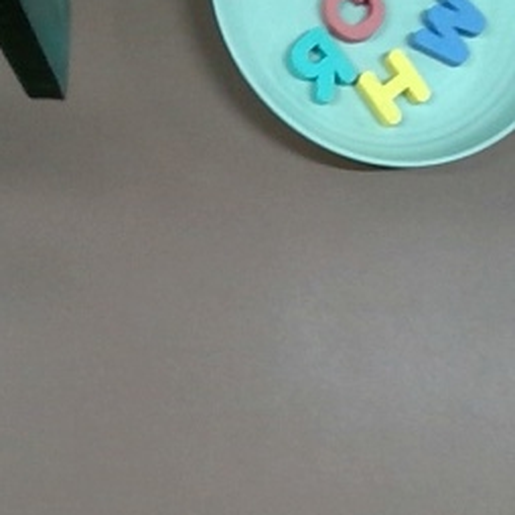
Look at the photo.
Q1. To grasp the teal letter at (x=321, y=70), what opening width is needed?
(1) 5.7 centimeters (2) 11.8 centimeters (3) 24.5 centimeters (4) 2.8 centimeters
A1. 4

